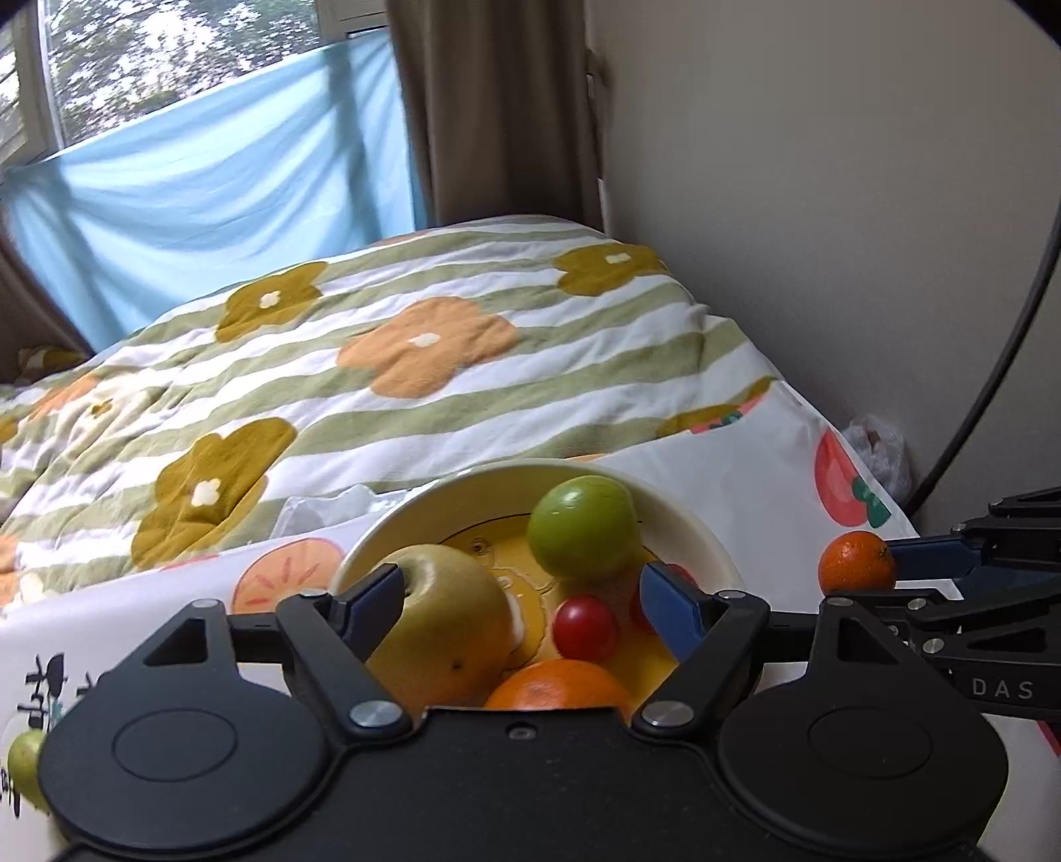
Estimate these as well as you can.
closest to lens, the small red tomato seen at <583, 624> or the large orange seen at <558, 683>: the large orange
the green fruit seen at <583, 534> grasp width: 5.3 cm
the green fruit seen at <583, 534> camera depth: 22.4 cm
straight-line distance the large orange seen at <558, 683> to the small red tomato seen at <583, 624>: 4.2 cm
